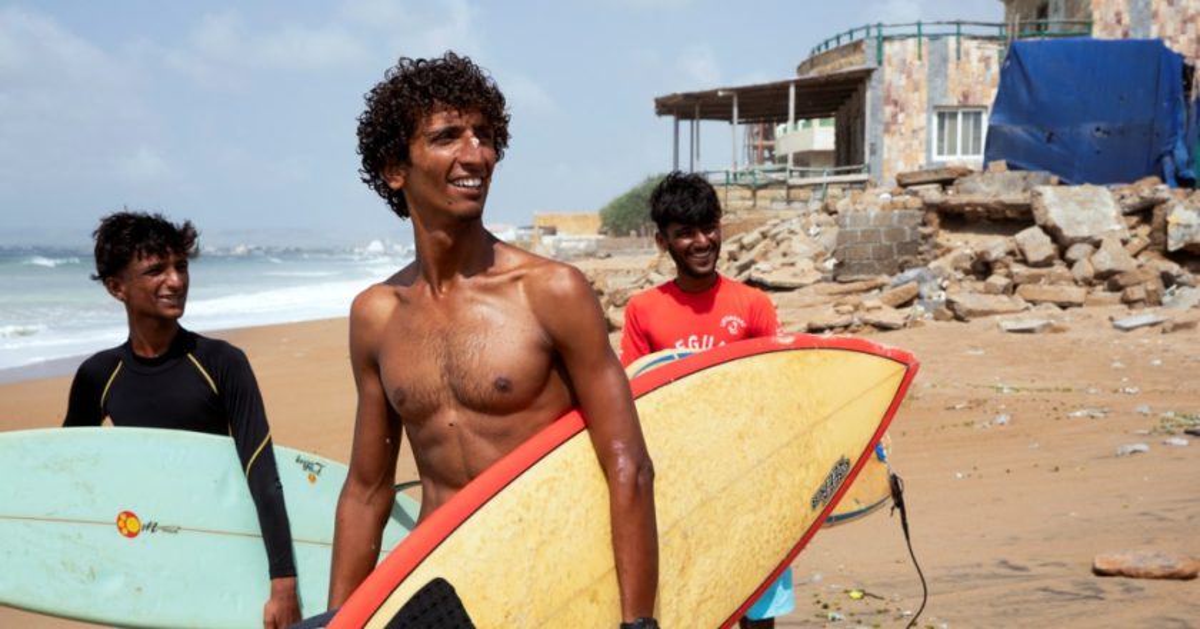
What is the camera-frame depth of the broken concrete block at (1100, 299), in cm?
1124.2
